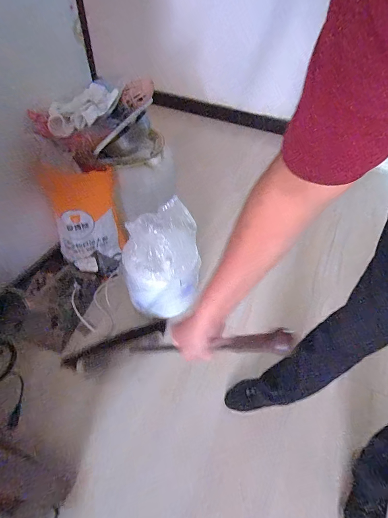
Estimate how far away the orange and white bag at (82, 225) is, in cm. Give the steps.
Edge pixels: (75, 173), (96, 273)
Actual span ~ 36.2 cm
Apparent span = sqrt((96 - 75)**2 + (273 - 173)**2) = 102 px
Focal length ~ 300 px
Distance = focal length * actual span / apparent span = 300 * 36.2 / 102 = 106.5 cm
